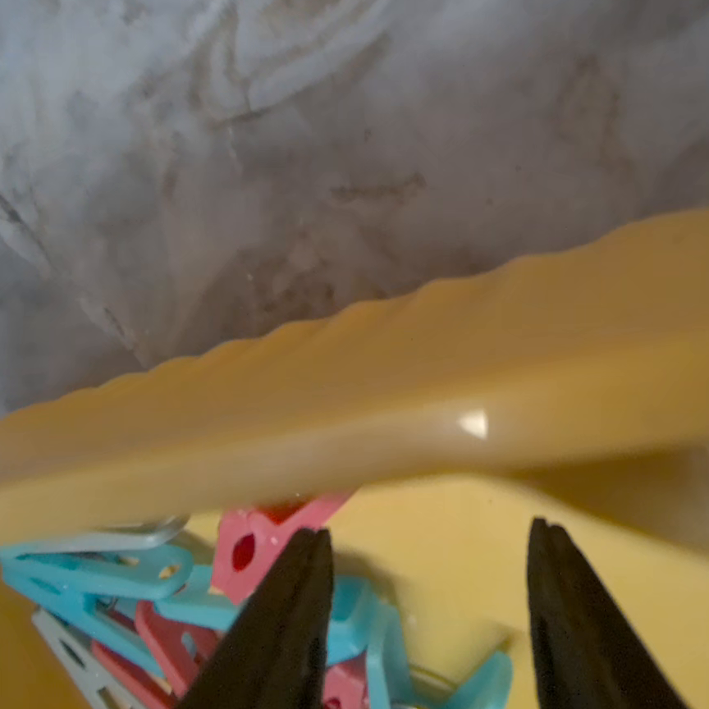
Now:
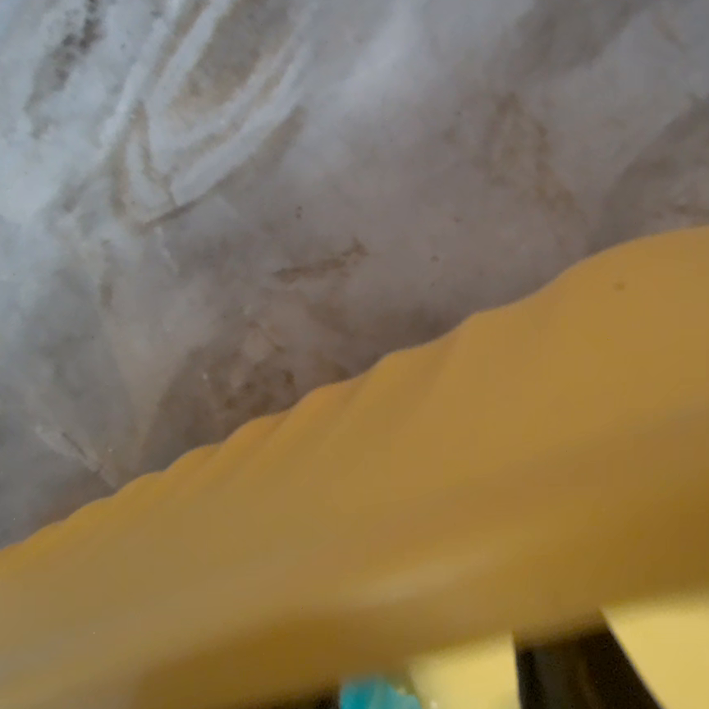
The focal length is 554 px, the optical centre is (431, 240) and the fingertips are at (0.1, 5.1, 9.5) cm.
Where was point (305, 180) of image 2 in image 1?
[378, 105]
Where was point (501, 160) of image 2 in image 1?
[571, 117]
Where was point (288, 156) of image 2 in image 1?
[366, 79]
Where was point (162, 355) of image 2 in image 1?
[212, 250]
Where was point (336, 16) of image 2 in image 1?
out of view
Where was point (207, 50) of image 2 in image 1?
out of view
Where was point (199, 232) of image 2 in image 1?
[268, 139]
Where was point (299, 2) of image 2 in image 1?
out of view
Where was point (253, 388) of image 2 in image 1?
[293, 296]
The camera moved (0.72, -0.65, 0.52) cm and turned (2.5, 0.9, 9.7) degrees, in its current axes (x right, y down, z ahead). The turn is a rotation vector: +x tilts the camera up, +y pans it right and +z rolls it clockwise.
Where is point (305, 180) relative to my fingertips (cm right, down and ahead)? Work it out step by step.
Same point in image 1: (378, 105)
Lens distortion: small
Without the rotation = (378, 105) rotated by (-2.5, -0.9, -9.7) degrees = (350, 141)
Disparity in x = 350 - 305 = 45 px
Pixels from centre = 350 - 431 = -81 px
Depth = (focal length * move right - pixels from centre * move ahead) / disparity = (554 * 0.72 - (-81) * 0.52) / 45 = (398.88 - (-42.12)) / 45 = 441 / 45 = 9.8 cm
Right of the camera = (x - centre x) * depth / focal length = (305 - 431) * 9.8 / 554 = -2.2 cm
Down from the camera = (y - centre y) * depth / focal length = (180 - 240) * 9.8 / 554 = -1.1 cm
Offset = (right, down, depth) - fingertips = (-2.2, -1.1, 9.8) - (0.1, 5.1, 9.5) = (-2.3, -6.2, 0.3) cm
Would the fingertips close on that exact spot? no
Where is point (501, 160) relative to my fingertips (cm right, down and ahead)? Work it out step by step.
Same point in image 1: (571, 117)
Lens distortion: small
Without the rotation = (571, 117) rotated by (-2.5, -0.9, -9.7) degrees = (540, 122)
Disparity in x = 540 - 501 = 39 px
Pixels from centre = 540 - 431 = 109 px
Depth = (focal length * move right - pixels from centre * move ahead) / disparity = (554 * 0.72 - 109 * 0.52) / 39 = (398.88 - 56.68) / 39 = 342.2 / 39 = 8.8 cm
Right of the camera = (x - centre x) * depth / focal length = (501 - 431) * 8.8 / 554 = 1.1 cm
Down from the camera = (y - centre y) * depth / focal length = (160 - 240) * 8.8 / 554 = -1.3 cm
Offset = (right, down, depth) - fingertips = (1.1, -1.3, 8.8) - (0.1, 5.1, 9.5) = (1.0, -6.4, -0.7) cm
Would the fingertips close on that exact spot? no
